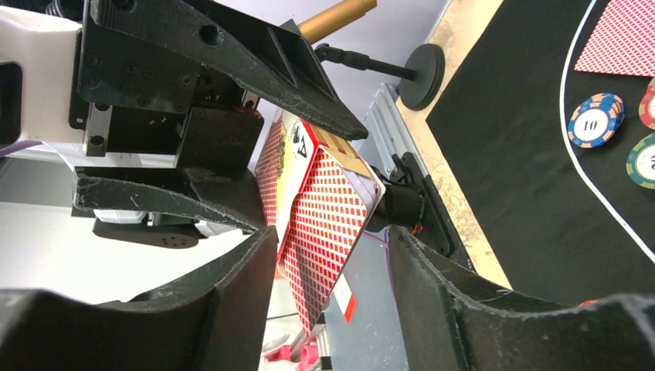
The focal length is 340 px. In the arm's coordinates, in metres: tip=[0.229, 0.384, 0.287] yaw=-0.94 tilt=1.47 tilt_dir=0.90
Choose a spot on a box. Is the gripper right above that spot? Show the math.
Box: pixel (321, 208)
Going straight down, the gripper lands at: (329, 249)
Offset right in the image ≈ 0.021 m, ignoring height (the point only appears left of the landing spot because of the viewpoint)
Offset up in the image ≈ 0.009 m
Image right, in the arm's axes = (cos(yaw), sin(yaw)) = (cos(-0.94), sin(-0.94)) = (0.590, -0.808)
Image up, in the arm's axes = (-sin(yaw), cos(yaw)) = (0.808, 0.590)
Move = offset right × image right + offset up × image up = 0.021 × (0.590, -0.808) + 0.009 × (0.808, 0.590) = (0.020, -0.012) m
Goal = tip + move = (0.229, 0.384) + (0.020, -0.012) = (0.249, 0.372) m
Distance to move = √(0.020² + (-0.012)²) = 0.023 m
Lined up (within 0.02 m)? 0.023 ≥ 0.02, so no
